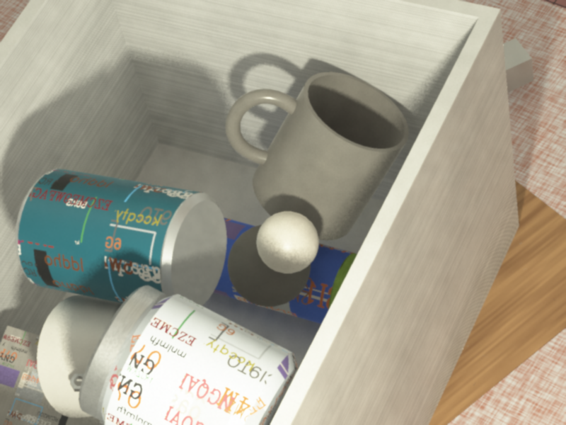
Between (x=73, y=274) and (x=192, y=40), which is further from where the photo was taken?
(x=192, y=40)

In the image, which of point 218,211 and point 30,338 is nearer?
point 218,211

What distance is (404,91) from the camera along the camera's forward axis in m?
1.169

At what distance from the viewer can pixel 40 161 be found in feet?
3.920

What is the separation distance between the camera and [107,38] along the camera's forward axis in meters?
1.238

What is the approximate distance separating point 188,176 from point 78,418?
266mm

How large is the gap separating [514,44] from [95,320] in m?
0.441

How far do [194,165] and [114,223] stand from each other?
0.309 metres

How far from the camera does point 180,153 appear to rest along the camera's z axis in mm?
1341

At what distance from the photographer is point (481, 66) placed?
42.27 inches

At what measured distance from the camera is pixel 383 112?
1.178 metres

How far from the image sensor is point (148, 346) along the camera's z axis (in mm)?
936

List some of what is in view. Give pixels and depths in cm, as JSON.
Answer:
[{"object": "jar", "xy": [182, 367], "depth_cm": 93.2}, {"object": "can", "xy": [119, 237], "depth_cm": 102.2}]

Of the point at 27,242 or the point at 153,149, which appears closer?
the point at 27,242

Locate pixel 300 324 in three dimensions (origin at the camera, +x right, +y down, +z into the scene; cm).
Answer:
(1.2, 7.8, 122.4)

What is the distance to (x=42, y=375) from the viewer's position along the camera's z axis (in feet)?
3.481

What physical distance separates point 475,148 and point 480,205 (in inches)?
2.14

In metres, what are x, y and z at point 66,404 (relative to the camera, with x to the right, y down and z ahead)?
(-0.132, 0.117, 1.066)
